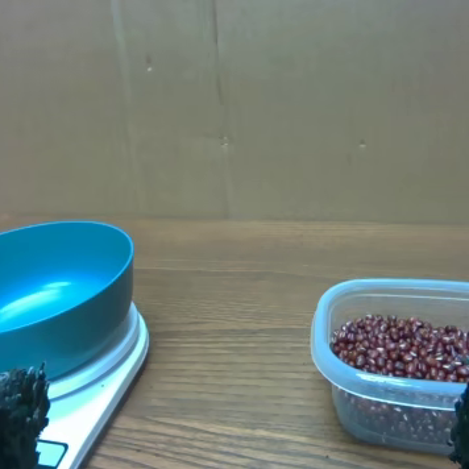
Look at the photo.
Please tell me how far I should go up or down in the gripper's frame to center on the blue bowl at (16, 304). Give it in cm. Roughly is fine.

Down: 15 cm

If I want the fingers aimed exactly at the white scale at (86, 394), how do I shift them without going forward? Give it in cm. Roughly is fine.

Left: 13 cm, down: 17 cm

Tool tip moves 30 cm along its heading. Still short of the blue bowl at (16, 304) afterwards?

No

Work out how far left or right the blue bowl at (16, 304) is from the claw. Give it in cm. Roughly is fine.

Left: 22 cm

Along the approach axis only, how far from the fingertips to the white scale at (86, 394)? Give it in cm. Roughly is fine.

16 cm

